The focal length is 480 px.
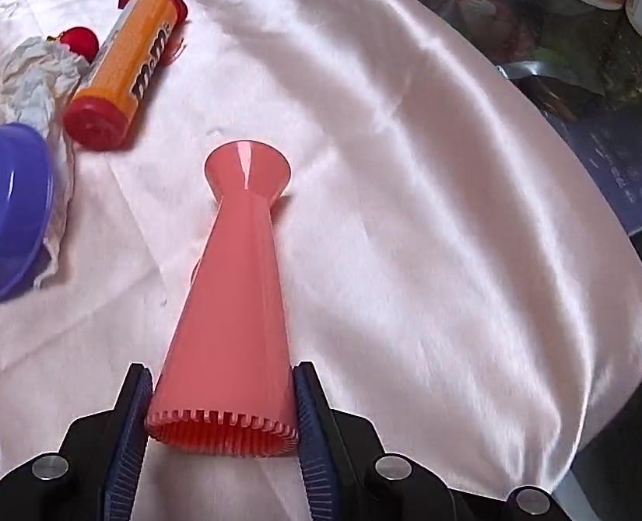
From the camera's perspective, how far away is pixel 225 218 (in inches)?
5.86

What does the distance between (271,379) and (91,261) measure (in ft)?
0.31

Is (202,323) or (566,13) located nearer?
(202,323)

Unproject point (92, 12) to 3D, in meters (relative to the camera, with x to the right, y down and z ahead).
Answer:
(-0.136, -0.160, 0.249)

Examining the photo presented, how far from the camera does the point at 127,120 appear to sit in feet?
0.58

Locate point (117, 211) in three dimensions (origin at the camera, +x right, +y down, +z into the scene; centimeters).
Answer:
(-7.7, -1.9, 17.0)

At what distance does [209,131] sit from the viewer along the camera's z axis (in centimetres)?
18.6

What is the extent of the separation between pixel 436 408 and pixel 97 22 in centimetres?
27.4

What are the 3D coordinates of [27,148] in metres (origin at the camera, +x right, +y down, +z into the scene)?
(-0.108, -0.043, 0.151)

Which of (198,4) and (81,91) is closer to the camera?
(81,91)

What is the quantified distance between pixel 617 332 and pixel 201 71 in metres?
0.20

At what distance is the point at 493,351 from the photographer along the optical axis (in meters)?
0.14

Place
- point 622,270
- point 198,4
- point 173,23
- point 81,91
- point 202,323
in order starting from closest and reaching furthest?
point 202,323, point 622,270, point 81,91, point 173,23, point 198,4

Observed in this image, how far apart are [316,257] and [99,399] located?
84 millimetres

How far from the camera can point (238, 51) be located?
0.21 meters

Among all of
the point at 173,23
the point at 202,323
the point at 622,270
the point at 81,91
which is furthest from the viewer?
the point at 173,23

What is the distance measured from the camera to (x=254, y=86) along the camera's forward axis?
19.7cm

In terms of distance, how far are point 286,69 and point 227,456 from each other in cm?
15.9

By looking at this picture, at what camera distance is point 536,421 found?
127mm

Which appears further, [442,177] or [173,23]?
[173,23]

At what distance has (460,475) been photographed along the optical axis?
0.12 meters

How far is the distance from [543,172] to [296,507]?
0.13 meters

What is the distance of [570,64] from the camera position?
1.044ft
